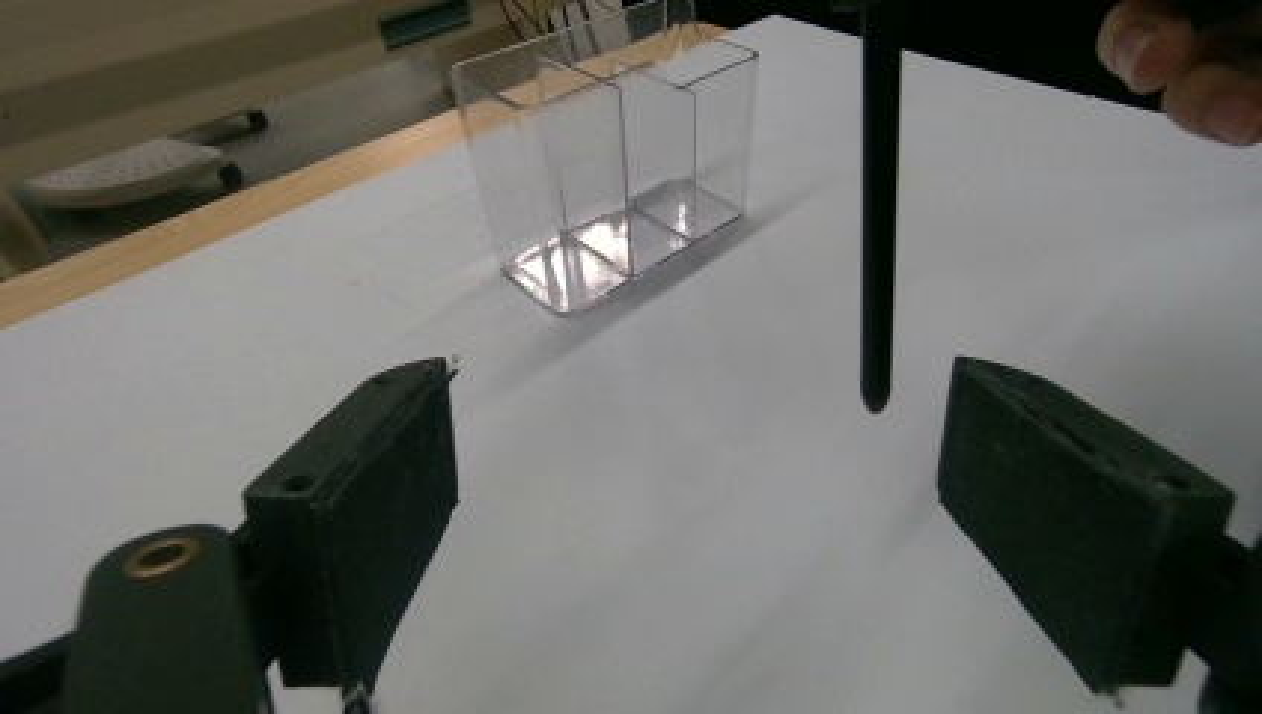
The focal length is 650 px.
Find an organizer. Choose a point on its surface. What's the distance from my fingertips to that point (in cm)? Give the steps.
Where the fingertips would meet: at (687, 399), depth: about 11.4 cm
Organizer: at (608, 153), depth: about 26.4 cm
Forward = object depth - fingertip depth = 26.4 - 11.4 = 15.0 cm
Right of the fingertips: about -1.9 cm
Down from the fingertips: about -9.0 cm
Straight-line distance = sqrt(forward^2 + right^2 + down^2) = sqrt(15.0^2 + (-1.9)^2 + (-9.0)^2) = 17.6 cm
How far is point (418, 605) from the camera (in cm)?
20.5
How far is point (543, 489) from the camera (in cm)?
23.4
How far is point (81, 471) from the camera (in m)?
0.253
